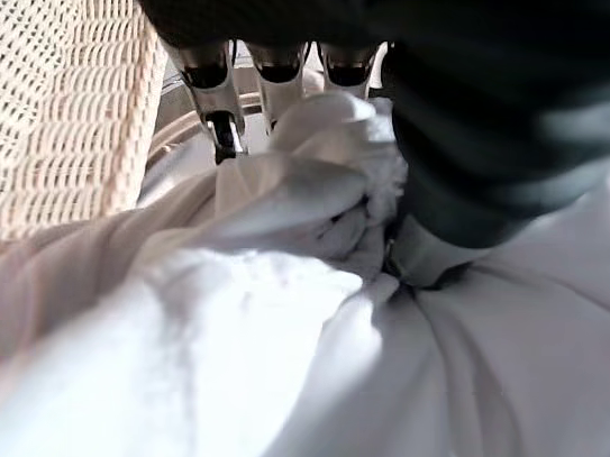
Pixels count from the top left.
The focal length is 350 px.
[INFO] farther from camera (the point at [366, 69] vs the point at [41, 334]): The point at [366, 69].
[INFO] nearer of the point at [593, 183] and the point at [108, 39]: The point at [593, 183].
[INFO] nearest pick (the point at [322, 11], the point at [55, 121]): The point at [322, 11].
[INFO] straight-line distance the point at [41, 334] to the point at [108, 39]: 299 mm.
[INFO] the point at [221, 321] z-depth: 75 mm.
